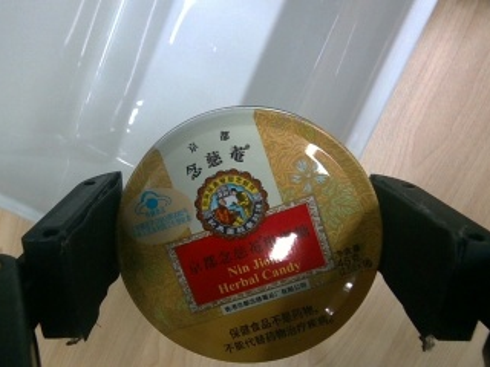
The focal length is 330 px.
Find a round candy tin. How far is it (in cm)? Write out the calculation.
Position in the image: (250, 237)
Opposite edges: (120, 234), (380, 234)
Apparent size = 380 - 120 = 260 px
Actual size ≈ 6.8 cm
Depth = focal length × actual size / apparent size = 330 × 6.8 / 260 = 8.6 cm
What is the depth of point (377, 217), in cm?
8.5
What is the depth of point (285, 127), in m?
0.080
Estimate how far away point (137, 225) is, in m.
0.085
